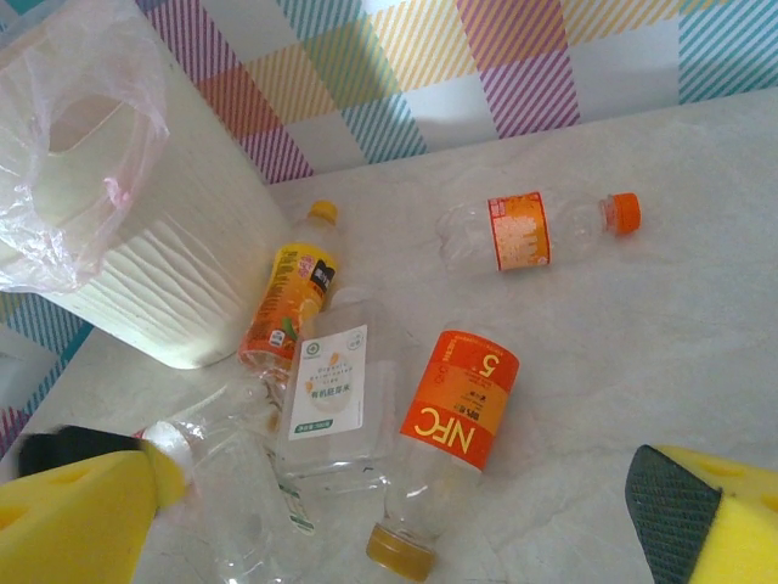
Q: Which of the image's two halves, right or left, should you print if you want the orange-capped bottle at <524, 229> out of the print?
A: left
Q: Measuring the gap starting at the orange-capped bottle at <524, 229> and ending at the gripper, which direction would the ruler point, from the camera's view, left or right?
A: left
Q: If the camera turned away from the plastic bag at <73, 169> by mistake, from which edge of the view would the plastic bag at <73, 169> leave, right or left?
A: left
